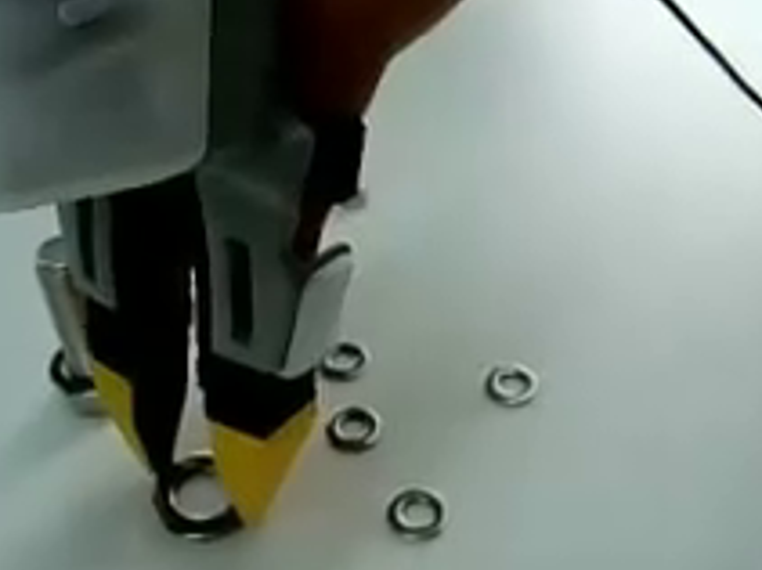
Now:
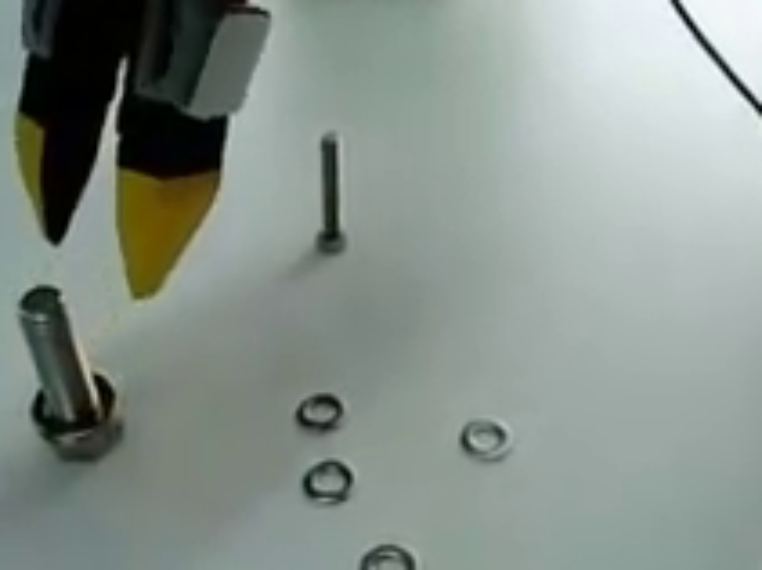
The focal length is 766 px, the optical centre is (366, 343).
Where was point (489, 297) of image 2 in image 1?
[507, 265]
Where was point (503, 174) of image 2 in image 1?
[518, 146]
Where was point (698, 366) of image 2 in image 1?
[720, 331]
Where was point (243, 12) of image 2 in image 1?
moved
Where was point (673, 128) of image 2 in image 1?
[687, 99]
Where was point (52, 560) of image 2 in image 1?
[70, 534]
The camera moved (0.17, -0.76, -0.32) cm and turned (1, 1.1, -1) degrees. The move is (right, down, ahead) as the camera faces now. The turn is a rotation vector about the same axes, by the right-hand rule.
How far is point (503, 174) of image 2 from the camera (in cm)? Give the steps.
In image 1: (518, 146)
Lens distortion: too large to triangulate
Depth by eye ≈ 44.9 cm
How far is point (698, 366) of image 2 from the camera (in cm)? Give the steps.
In image 1: (720, 331)
Lens distortion: too large to triangulate
Depth by eye ≈ 31.7 cm
